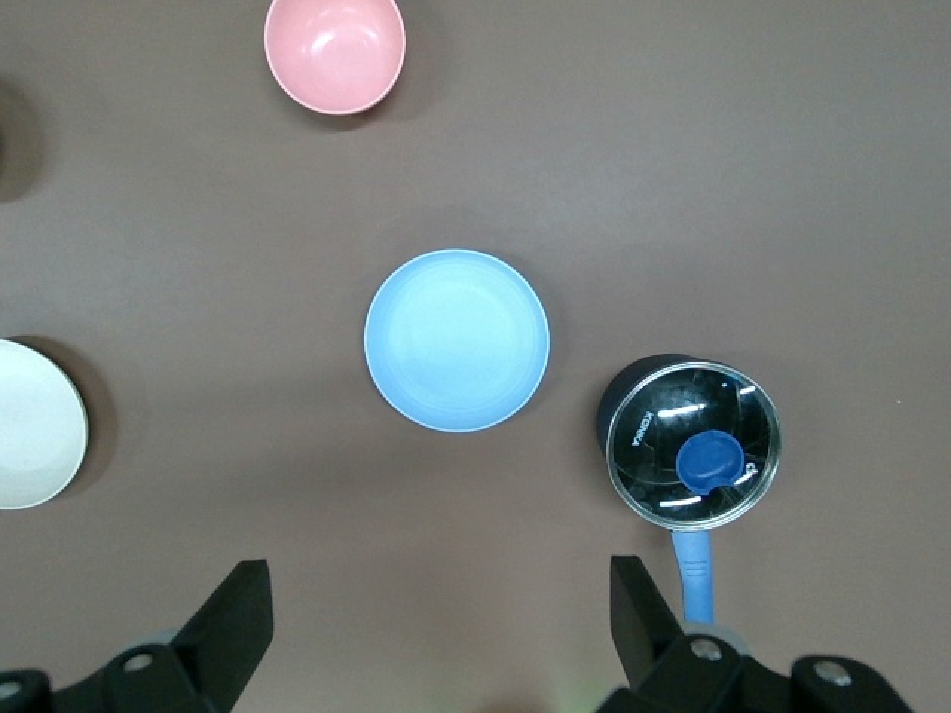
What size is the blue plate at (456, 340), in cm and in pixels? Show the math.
True size ≈ 20.2 cm
Edges: (390, 274), (522, 406)
Size in pixels = √((522 − 390)² + (406 − 274)²) = 187 px
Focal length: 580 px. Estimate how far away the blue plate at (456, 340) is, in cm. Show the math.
Distance from the camera = focal length × true size ÷ size in pixels = 580 × 20.2 ÷ 187 = 62.7 cm
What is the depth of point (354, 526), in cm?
68.3
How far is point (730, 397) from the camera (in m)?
0.546
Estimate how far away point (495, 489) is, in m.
0.672
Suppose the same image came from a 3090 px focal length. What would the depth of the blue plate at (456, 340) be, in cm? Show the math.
Distance from the camera = focal length × true size ÷ size in pixels = 3090 × 20.2 ÷ 187 = 333.8 cm
